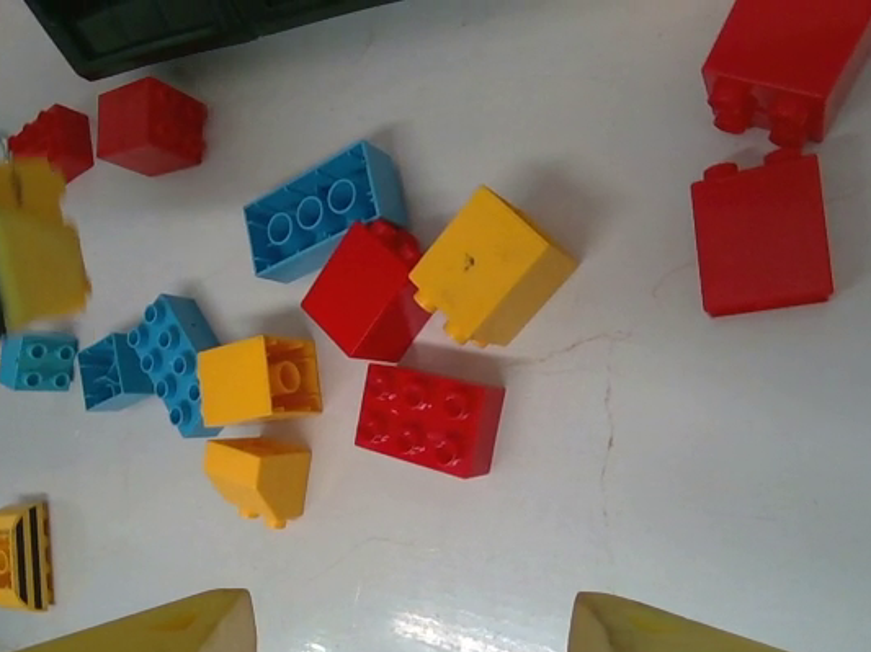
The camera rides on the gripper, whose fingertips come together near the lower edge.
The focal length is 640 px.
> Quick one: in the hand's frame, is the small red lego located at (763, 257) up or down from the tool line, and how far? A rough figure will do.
Up 0.03 metres
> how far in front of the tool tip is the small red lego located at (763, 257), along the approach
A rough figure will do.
0.10 metres
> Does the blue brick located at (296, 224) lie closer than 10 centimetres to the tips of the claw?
No
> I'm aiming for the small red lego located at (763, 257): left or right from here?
Right
